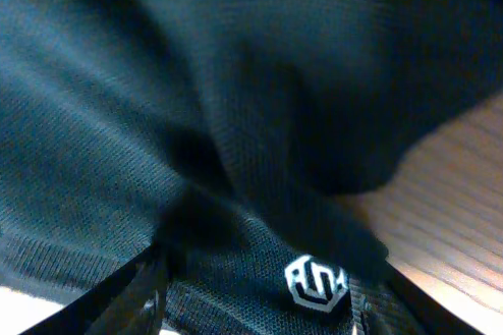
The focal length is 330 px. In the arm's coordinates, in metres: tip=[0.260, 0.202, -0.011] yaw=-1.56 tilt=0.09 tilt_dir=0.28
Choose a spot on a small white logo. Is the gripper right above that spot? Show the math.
Small white logo: at (312, 281)
Spot straight below the gripper: (259, 271)
Offset right in the picture ≈ 0.014 m
Offset up in the picture ≈ -0.001 m
Picture right, in the arm's axes = (cos(yaw), sin(yaw)) = (cos(-1.56), sin(-1.56)) = (0.011, -1.000)
Picture up, in the arm's axes = (-sin(yaw), cos(yaw)) = (1.000, 0.011)
Move = offset right · picture right + offset up · picture up = 0.014 · (0.011, -1.000) + (-0.001) · (1.000, 0.011) = (-0.001, -0.014) m
Target = tip + move = (0.260, 0.202) + (-0.001, -0.014) = (0.259, 0.188) m
Distance to move = √((-0.001)² + (-0.014)²) = 0.014 m
Lined up (within 0.02 m)? 0.014 < 0.02, so yes
